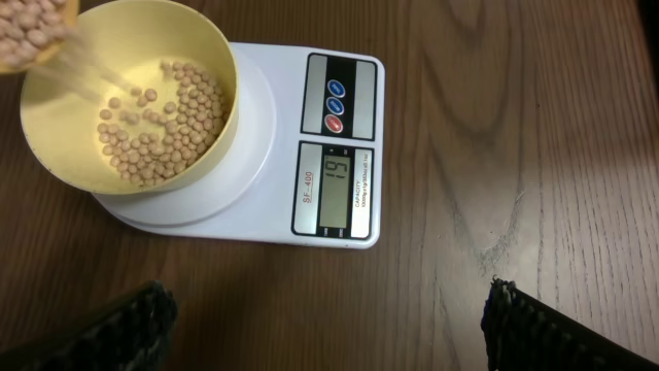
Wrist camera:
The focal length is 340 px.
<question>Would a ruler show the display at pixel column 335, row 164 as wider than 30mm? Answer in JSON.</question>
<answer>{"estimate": false}</answer>
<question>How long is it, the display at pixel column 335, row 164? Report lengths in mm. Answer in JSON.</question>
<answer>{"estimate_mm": 51}</answer>
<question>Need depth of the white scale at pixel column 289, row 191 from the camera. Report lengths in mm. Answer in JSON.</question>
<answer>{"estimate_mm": 236}</answer>
